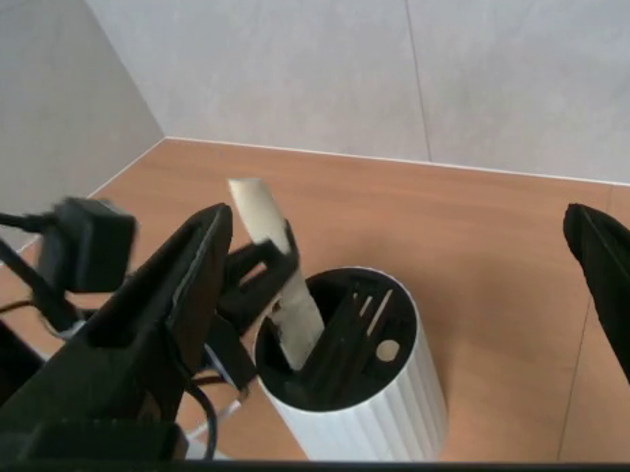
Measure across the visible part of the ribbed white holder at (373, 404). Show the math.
Physical span: about 12.8 cm
Endpoints: (301, 444), (435, 371)
Apparent span = sqrt((435 - 301)^2 + (444 - 371)^2) = 153 px
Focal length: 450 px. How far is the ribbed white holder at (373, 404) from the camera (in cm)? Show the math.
Depth = focal length * physical span / apparent span = 450 * 12.8 / 153 = 37.6 cm
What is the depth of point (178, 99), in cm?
110.6
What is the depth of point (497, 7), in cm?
61.7
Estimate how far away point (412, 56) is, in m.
0.73
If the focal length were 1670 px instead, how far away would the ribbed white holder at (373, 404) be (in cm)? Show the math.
Depth = focal length * physical span / apparent span = 1670 * 12.8 / 153 = 139.7 cm
